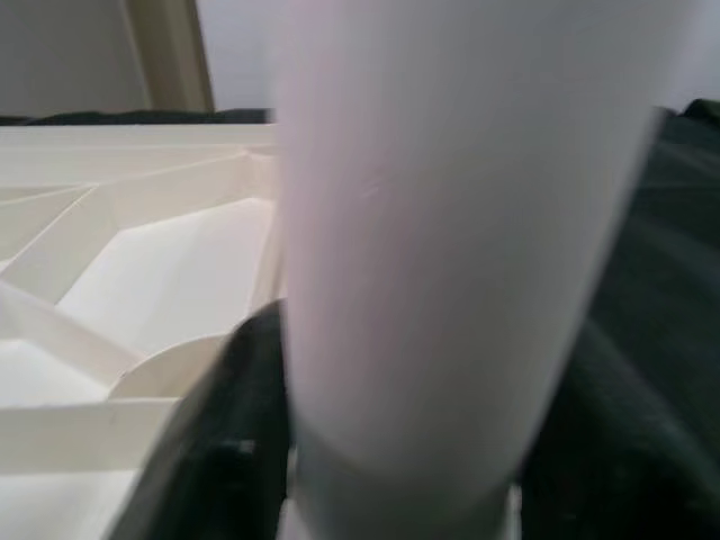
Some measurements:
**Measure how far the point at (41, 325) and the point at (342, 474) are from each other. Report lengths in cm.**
Around 17.5 cm

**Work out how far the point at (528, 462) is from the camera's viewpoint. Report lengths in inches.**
Around 2.4 in

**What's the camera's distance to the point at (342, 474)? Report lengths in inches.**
Around 2.4 in

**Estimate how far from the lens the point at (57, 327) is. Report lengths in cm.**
Around 17.8 cm

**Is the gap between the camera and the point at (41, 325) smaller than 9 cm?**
No

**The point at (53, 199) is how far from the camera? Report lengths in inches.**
Around 10.6 in

